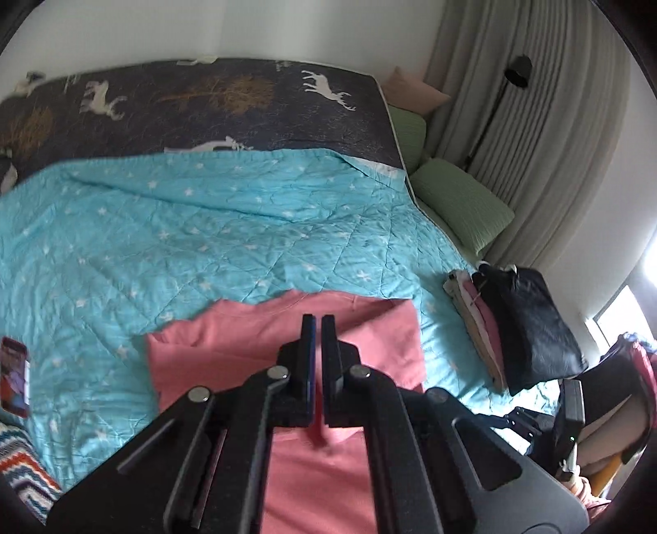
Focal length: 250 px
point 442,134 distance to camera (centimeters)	124.2
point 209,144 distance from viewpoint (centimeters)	70.2
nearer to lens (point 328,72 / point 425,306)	point 425,306
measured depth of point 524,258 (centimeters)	94.6
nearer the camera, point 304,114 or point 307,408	point 307,408
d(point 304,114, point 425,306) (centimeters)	82.7
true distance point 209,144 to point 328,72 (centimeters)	69.4
